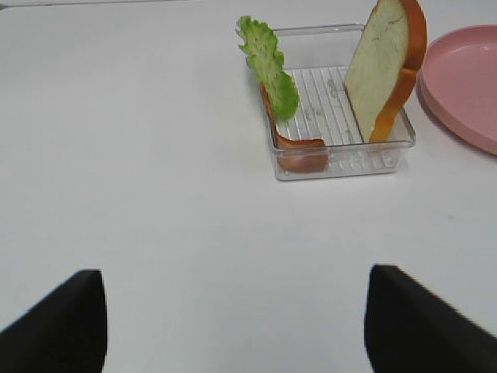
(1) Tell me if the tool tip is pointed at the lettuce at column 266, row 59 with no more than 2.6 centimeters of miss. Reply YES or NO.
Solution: NO
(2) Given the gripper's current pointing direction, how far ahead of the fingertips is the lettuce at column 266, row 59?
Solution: 44.2 centimeters
